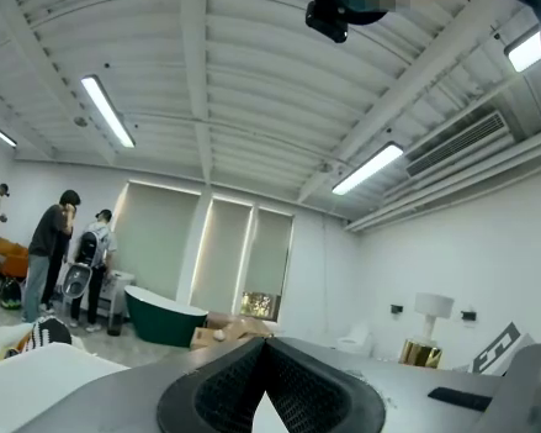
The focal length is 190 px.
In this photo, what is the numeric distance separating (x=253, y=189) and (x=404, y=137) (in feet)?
7.767

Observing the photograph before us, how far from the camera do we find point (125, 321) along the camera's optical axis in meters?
2.198

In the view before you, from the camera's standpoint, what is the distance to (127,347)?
4.965 feet

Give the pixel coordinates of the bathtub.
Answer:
[8, 384]

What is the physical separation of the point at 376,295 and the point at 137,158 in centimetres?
505.8

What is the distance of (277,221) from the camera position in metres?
3.616

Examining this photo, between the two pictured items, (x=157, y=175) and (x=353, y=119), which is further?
(x=157, y=175)

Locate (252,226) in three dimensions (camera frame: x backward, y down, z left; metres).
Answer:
(-3.426, 0.179, 0.341)

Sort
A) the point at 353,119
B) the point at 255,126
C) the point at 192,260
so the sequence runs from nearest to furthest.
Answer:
the point at 353,119
the point at 255,126
the point at 192,260

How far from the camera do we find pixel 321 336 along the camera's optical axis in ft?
9.805

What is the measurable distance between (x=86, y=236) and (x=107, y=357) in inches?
60.25

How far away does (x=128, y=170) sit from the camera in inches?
125.37

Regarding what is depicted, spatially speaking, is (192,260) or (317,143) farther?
(192,260)

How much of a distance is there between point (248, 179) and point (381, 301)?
318.1 cm

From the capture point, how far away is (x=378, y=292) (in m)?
2.871

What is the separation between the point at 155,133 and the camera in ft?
7.868

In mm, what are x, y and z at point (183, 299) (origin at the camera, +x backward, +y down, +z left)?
(-2675, 1344, 1454)

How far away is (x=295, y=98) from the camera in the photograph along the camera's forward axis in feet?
5.784
